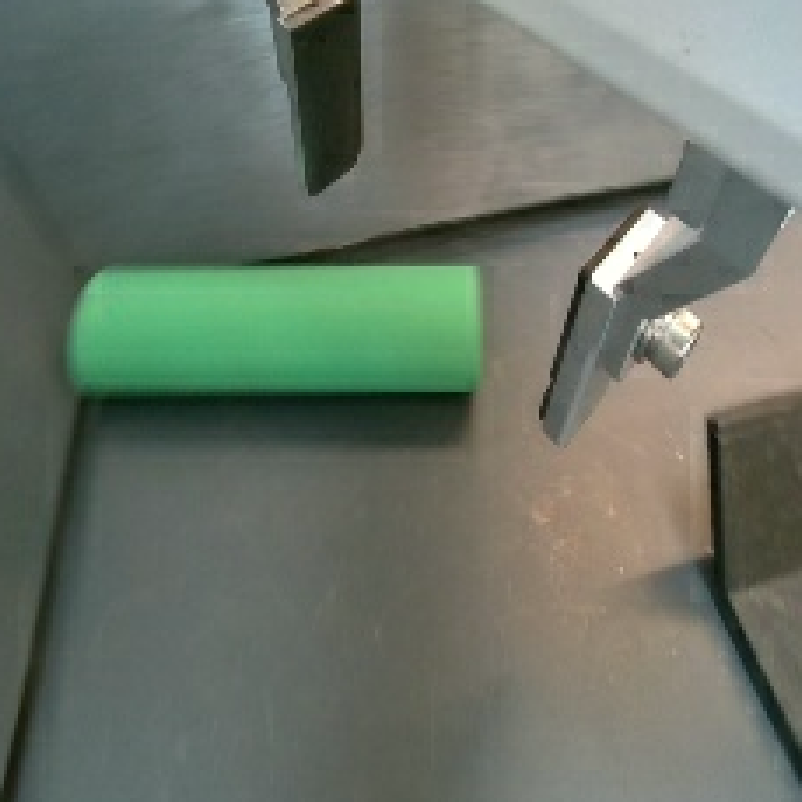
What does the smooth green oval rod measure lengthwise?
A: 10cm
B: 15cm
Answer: B
